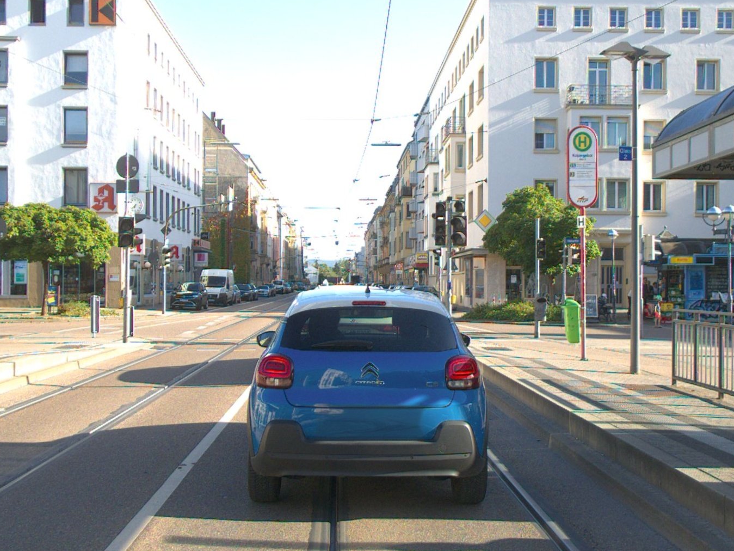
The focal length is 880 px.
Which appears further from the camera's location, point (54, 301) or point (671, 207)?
point (671, 207)

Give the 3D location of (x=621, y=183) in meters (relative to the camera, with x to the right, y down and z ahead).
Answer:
(13.98, -4.80, 48.32)

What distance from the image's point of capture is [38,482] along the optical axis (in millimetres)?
6827

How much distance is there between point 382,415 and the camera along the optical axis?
18.9 ft

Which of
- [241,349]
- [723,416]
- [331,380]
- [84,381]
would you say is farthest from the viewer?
[241,349]

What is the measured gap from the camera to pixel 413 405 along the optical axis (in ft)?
19.1

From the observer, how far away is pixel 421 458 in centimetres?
573

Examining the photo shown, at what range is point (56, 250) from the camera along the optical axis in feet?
125

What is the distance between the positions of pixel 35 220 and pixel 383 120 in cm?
2311

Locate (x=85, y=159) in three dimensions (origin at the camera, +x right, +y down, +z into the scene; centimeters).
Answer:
(-1533, -602, 4776)

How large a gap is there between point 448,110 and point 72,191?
29525 millimetres

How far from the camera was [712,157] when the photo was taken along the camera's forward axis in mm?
7212

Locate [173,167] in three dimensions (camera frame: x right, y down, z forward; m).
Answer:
(-13.95, -7.39, 63.34)

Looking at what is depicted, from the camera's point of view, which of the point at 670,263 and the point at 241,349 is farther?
the point at 670,263

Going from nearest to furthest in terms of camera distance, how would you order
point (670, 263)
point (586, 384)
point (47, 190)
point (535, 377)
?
1. point (586, 384)
2. point (535, 377)
3. point (670, 263)
4. point (47, 190)

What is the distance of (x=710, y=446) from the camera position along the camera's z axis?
647 centimetres

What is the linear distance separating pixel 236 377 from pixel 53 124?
37805 millimetres

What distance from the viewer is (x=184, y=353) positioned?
19.4 meters

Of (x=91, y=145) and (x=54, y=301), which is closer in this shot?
(x=54, y=301)

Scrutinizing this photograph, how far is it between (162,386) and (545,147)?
128 feet

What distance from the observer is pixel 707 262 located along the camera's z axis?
38.1 meters

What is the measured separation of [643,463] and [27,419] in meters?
7.01

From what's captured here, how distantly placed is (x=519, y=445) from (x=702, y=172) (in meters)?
3.05
